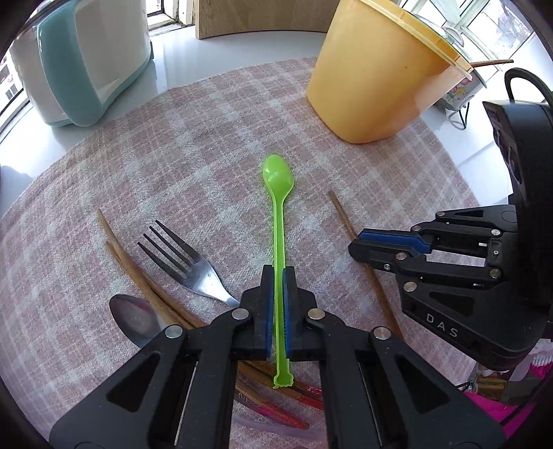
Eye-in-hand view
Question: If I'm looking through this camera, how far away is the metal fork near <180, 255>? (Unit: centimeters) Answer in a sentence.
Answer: Looking through the camera, the metal fork near <180, 255> is about 12.8 cm away.

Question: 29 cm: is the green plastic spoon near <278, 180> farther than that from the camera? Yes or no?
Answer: No

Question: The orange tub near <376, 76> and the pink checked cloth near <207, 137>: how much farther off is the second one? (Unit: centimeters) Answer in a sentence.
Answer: The depth gap between the orange tub near <376, 76> and the farther pink checked cloth near <207, 137> is 4.2 cm.

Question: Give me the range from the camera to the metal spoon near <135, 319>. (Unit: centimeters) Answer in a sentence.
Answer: The metal spoon near <135, 319> is at a depth of 10.4 cm.

